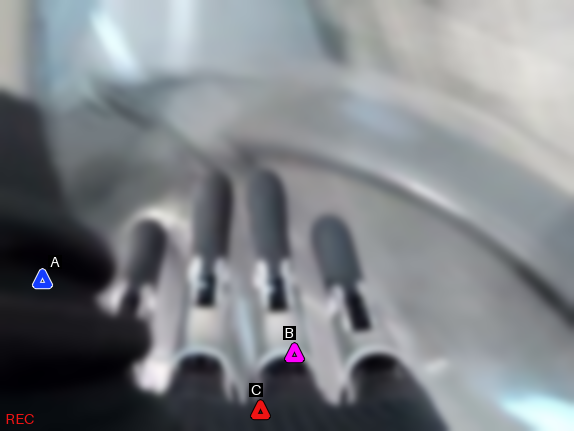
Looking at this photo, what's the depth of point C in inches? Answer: Depth: 3.3 inches.
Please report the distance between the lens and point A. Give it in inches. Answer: The camera is 2.5 inches from point A.
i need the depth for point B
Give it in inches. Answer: It's 5.2 inches away.
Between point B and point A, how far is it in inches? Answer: Around 3.3 inches, point to point.
